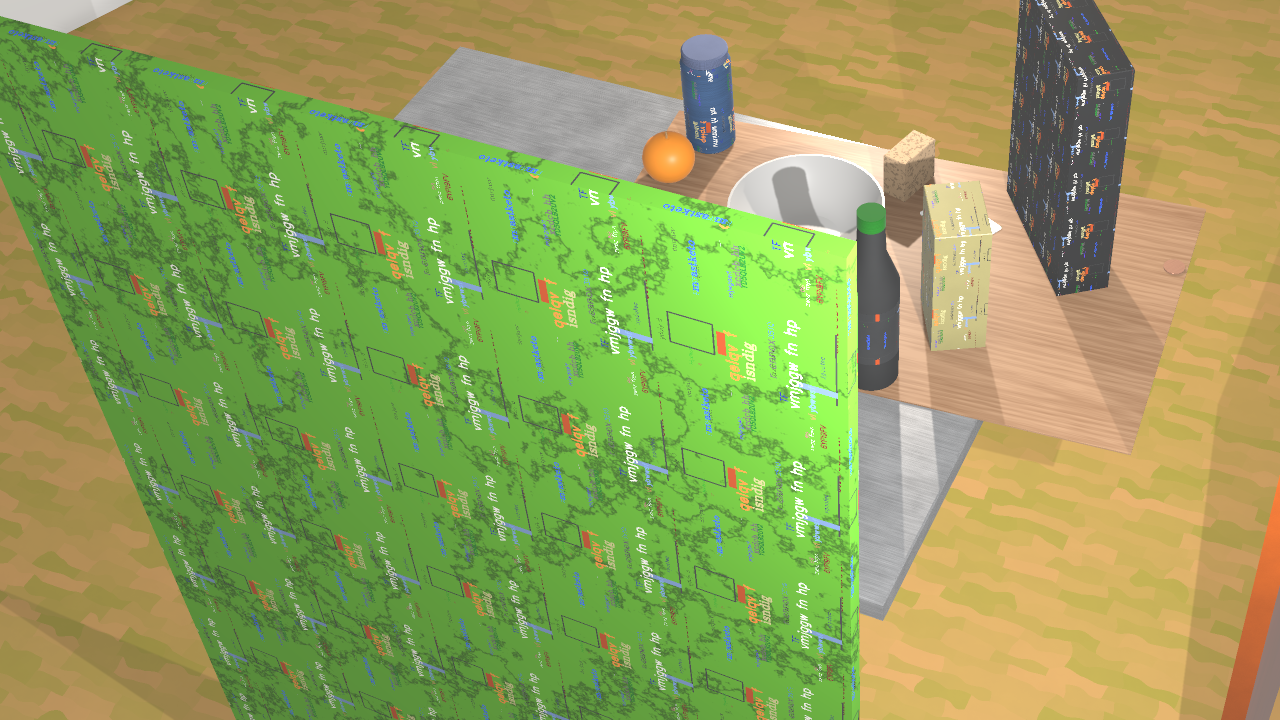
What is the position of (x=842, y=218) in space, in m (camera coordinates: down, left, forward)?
(-0.169, -0.242, 2.198)

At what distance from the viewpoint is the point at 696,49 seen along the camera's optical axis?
2228 mm

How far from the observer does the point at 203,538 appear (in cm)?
217.0

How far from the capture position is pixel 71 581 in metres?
2.897

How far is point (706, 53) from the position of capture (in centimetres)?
222.0

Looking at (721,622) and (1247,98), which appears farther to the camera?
(1247,98)

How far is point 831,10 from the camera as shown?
379.4 centimetres

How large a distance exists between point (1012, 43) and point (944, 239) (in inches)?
73.20

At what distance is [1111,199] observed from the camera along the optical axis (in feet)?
6.530

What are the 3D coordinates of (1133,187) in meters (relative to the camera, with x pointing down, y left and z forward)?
(-0.312, -0.892, 3.328)

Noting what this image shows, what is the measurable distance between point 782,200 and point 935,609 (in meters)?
0.792

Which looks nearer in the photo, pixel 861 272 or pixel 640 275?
pixel 640 275

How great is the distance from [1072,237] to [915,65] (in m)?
1.680

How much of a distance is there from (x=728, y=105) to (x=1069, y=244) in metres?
0.475

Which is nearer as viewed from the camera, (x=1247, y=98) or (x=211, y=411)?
(x=211, y=411)

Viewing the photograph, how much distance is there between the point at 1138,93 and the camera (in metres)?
3.515

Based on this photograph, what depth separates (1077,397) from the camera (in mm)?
1972
